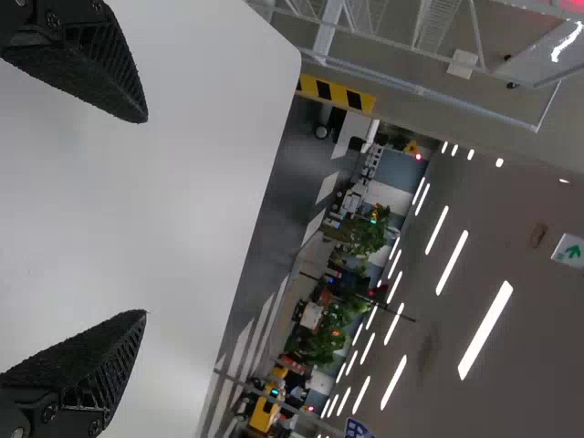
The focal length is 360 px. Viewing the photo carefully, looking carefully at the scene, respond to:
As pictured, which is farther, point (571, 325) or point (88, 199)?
point (571, 325)

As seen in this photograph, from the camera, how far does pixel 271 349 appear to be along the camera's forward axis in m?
8.231

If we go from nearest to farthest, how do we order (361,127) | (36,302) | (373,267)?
(36,302)
(361,127)
(373,267)

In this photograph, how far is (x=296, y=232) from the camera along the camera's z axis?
6.056 meters

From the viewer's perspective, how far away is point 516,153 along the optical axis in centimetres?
185.6

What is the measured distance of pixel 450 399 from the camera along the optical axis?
14.154 feet

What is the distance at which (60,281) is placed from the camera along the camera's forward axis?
10.07 inches

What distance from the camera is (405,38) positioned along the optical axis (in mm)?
1910

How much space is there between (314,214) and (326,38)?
559.2 centimetres

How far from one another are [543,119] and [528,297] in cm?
232.0

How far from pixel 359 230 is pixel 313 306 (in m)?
2.382

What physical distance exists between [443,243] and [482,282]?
2.905 meters

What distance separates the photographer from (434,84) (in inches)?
74.95

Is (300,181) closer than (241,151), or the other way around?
(241,151)

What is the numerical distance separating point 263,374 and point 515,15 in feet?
27.228

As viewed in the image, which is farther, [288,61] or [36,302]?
[288,61]

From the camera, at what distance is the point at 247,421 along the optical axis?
23.229 ft

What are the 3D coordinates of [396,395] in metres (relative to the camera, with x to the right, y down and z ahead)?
(1.955, 3.355, 6.622)

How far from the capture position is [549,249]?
133.38 inches

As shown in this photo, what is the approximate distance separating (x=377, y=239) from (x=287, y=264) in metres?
3.996

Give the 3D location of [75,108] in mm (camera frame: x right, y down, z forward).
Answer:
(-130, -65, 213)

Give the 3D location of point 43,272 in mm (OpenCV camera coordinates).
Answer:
(-166, 38, 237)

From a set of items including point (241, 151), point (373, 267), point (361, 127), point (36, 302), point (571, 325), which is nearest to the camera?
point (36, 302)
